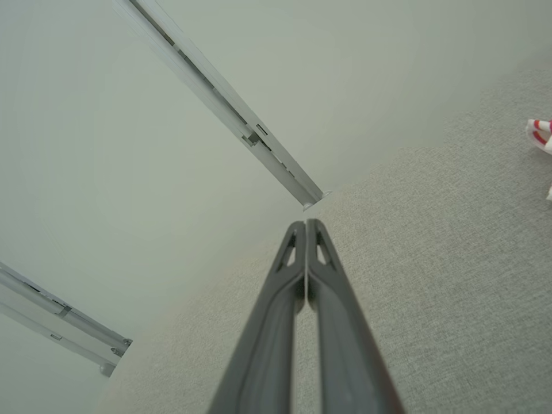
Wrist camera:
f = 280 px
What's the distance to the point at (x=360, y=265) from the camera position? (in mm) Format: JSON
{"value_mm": 288}
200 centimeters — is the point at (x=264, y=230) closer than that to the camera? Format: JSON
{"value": true}
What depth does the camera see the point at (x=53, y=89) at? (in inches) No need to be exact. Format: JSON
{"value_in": 30}
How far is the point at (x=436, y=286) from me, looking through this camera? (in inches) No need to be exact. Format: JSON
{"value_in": 8}
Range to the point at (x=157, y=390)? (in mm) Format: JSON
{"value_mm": 413}
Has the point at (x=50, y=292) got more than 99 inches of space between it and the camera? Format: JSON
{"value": false}
